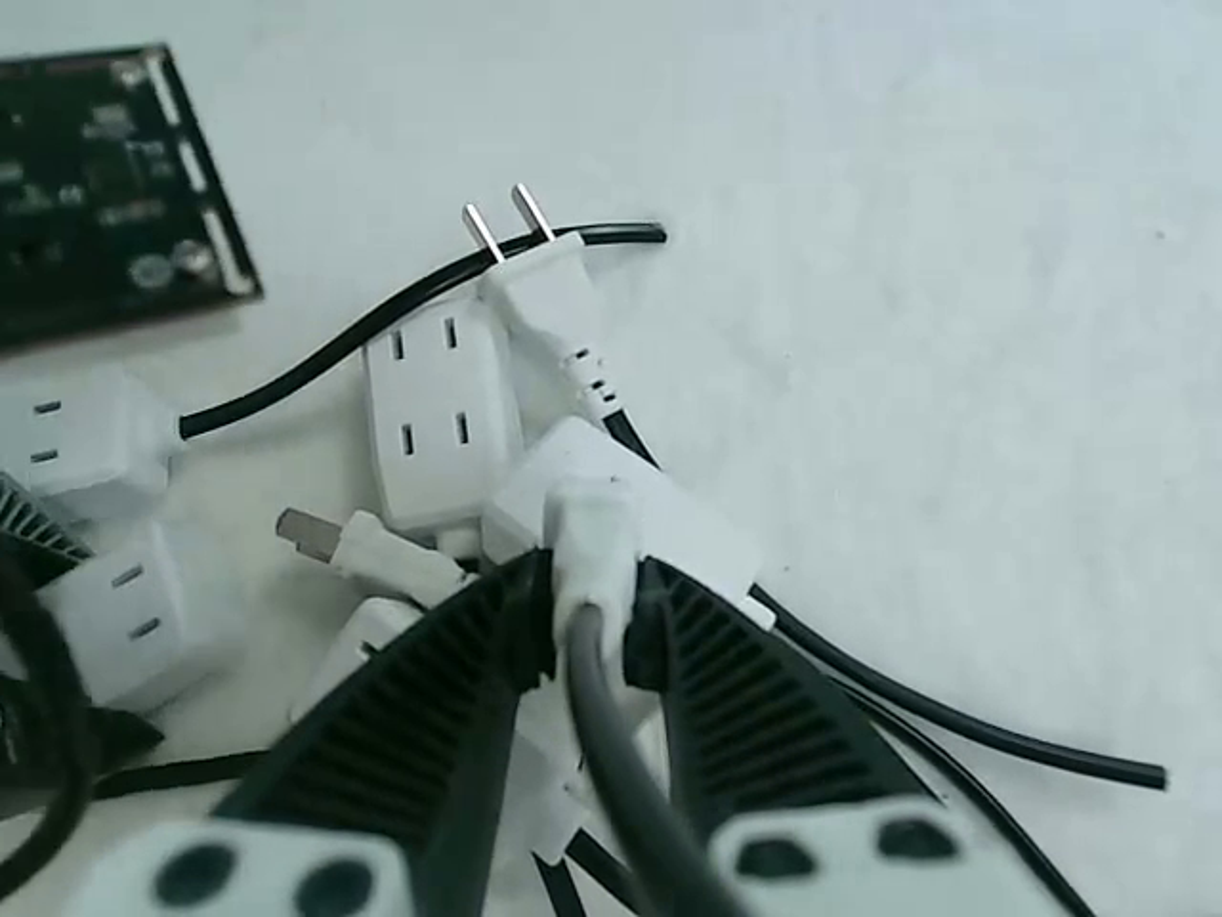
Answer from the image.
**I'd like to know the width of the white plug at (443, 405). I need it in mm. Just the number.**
31

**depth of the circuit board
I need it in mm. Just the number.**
216

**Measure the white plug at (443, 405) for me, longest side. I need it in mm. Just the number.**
55

